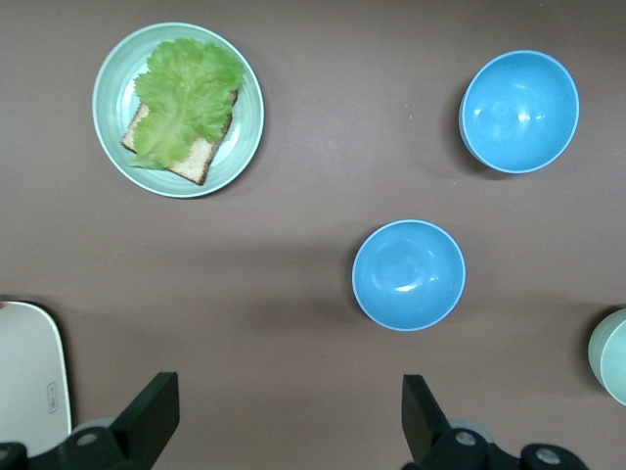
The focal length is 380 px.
Prompt: Moving forward 10 centimeters along where it's aimed, does the hand stay short of the green plate @ x=115, y=102? Write 1 for yes and 0 for no.
Response: 1

Prompt: The gripper needs to line up with the green plate @ x=115, y=102; what side-to-side move does that take in cm? No need to be exact. Positive means left.
Response: 23

Prompt: Up or down from the gripper's aim in the wrist cam: how far to the green plate @ x=115, y=102 in cm? No need to be exact. Use signs: + is down.
Response: -20

